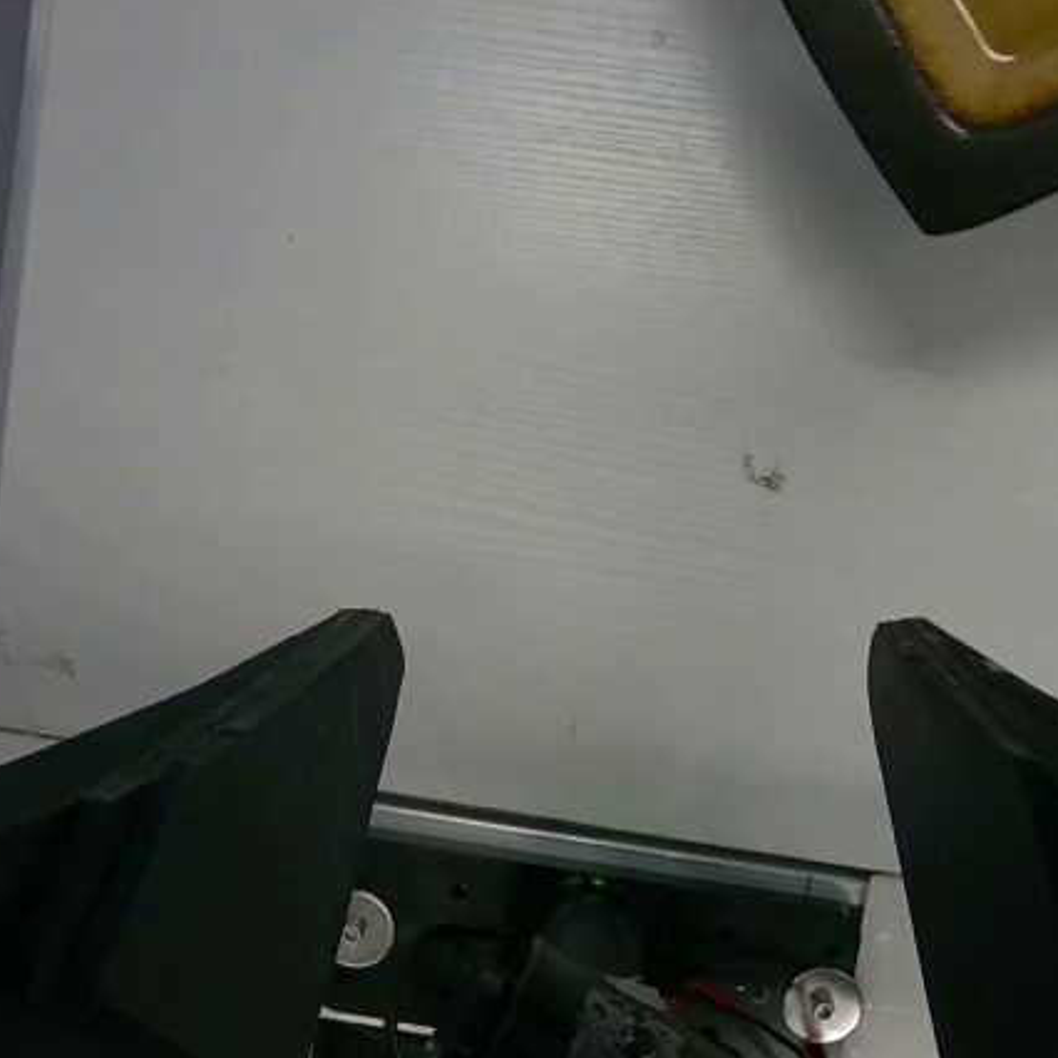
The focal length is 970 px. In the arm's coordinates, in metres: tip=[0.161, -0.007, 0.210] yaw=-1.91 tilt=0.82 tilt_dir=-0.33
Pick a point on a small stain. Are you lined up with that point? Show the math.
Small stain: pixel (771, 480)
Where the gripper would land if lowered vertically: (658, 536)
Gap right in the image ≈ 0.040 m
Gap up in the image ≈ 0.021 m
Image right, in the arm's axes = (cos(yaw), sin(yaw)) = (cos(-1.91), sin(-1.91)) = (-0.333, -0.943)
Image up, in the arm's axes = (-sin(yaw), cos(yaw)) = (0.943, -0.333)
Move = gap right × image right + gap up × image up = 0.040 × (-0.333, -0.943) + 0.021 × (0.943, -0.333) = (0.006, -0.045) m
New position = tip + move = (0.161, -0.007) + (0.006, -0.045) = (0.167, -0.052) m
Length of the move = √(0.006² + (-0.045)²) = 0.045 m
Lined up (within 0.02 m)? 0.045 ≥ 0.02, so no
